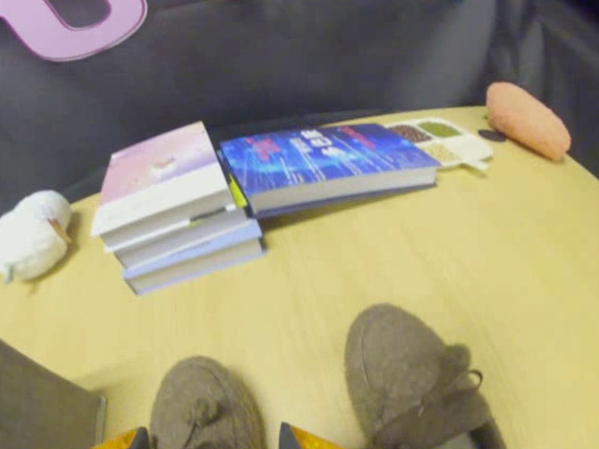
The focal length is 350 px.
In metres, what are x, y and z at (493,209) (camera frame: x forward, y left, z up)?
(0.425, -0.265, 0.040)

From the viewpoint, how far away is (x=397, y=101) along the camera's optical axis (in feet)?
2.633

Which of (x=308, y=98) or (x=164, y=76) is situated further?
(x=308, y=98)

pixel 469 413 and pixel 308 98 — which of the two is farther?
pixel 308 98

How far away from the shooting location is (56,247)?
0.433 m

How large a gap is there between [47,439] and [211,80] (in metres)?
0.745

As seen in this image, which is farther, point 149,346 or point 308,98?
point 308,98

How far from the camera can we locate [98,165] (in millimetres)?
709

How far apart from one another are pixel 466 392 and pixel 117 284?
0.410 meters

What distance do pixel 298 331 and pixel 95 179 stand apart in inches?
26.49

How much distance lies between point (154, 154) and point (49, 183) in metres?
0.426

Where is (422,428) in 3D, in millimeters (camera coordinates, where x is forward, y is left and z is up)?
(165, -83, -129)

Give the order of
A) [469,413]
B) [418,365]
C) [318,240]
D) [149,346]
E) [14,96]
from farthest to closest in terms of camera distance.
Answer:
[14,96] > [318,240] > [149,346] > [418,365] > [469,413]

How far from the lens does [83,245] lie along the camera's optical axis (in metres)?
0.485

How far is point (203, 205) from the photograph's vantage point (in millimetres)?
366

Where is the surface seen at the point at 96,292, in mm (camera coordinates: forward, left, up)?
(393, 265, -94)

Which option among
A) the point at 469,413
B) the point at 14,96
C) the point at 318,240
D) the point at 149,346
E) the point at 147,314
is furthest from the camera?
the point at 14,96

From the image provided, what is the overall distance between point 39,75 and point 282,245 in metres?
0.656

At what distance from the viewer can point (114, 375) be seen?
0.287 m

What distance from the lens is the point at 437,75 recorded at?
751 millimetres

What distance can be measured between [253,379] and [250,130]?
2.134 ft

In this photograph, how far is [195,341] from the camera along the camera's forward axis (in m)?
0.314

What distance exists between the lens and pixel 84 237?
502 mm
